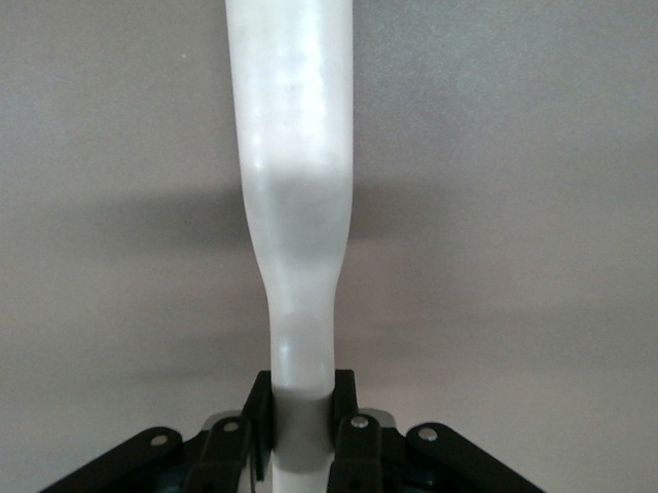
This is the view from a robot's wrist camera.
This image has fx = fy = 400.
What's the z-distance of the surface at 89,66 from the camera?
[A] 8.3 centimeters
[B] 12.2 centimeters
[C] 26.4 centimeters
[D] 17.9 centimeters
[D] 17.9 centimeters

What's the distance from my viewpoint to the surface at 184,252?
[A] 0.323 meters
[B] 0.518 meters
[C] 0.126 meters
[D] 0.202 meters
[D] 0.202 meters

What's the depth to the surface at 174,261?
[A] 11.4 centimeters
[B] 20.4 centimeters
[B] 20.4 centimeters

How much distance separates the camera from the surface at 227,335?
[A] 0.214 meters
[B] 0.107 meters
[A] 0.214 meters

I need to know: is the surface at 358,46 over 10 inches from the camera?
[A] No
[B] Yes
[A] No

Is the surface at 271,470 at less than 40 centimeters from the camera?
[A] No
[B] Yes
[B] Yes

